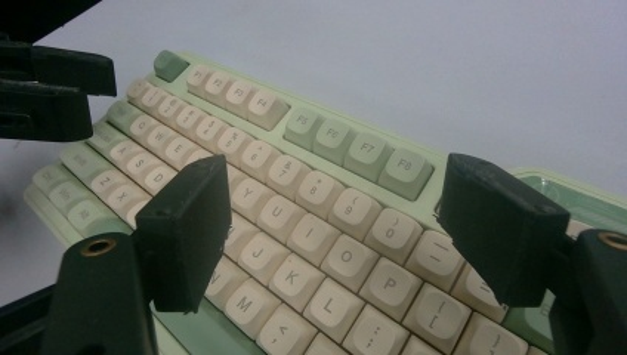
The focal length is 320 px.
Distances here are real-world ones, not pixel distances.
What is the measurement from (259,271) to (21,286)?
0.157m

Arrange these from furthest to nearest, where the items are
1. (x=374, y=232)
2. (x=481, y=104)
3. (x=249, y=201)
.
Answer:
(x=481, y=104) → (x=249, y=201) → (x=374, y=232)

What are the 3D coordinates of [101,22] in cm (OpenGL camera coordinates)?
(-23.6, 17.2, -35.6)

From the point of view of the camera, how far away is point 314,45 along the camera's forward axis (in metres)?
0.260

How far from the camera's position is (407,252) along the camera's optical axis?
0.402 ft

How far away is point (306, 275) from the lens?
12.8cm

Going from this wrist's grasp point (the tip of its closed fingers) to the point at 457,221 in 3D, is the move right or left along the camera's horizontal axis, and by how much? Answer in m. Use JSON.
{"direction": "right", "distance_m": 0.032}

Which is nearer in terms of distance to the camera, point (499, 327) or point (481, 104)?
point (499, 327)

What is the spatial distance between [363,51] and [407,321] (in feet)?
0.649

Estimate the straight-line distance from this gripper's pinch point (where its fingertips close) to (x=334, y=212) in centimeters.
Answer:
2.5

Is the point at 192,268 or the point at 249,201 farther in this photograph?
the point at 249,201

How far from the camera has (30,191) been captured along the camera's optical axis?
195 mm

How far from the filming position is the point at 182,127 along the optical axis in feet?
0.610

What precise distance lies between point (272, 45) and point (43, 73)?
0.158m

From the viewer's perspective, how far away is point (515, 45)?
21.7 cm

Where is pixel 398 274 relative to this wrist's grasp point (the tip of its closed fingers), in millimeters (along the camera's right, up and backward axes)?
(23, -30, -7)

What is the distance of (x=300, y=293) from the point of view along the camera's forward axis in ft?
0.408

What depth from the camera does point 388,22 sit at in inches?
10.14

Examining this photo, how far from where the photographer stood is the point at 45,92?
5.46 inches

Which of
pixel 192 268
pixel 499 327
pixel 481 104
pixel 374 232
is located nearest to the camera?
pixel 192 268

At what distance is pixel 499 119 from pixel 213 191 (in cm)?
17.4

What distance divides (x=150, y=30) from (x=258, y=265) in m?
0.304

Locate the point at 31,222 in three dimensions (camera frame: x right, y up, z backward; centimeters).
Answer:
(-18.5, -3.0, -21.0)

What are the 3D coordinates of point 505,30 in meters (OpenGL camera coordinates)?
(0.137, 0.105, -0.227)

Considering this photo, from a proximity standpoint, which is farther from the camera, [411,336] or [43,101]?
[43,101]

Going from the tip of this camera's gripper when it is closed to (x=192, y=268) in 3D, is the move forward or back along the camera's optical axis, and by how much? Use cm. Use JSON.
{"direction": "back", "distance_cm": 4.0}

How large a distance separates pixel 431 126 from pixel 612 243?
14.0 centimetres
